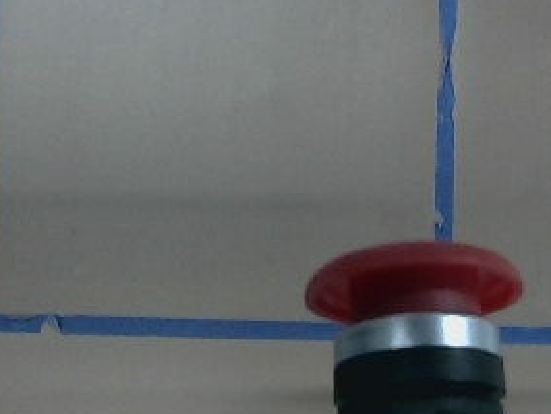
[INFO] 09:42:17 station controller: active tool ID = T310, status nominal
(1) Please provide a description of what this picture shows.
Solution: The picture shows a rounded red top on a silver ring and a black base in front of a plain greyish-brown surface marked with strips of blue tape.
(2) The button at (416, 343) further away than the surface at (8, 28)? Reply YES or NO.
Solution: NO
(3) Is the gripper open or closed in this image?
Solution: Cannot be determined; no jaws are visible.
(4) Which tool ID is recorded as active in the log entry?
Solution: The active tool ID is T310.
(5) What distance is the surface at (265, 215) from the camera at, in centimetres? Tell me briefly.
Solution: 46.7 centimetres or so.
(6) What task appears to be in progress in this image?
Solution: No clear task is evident.
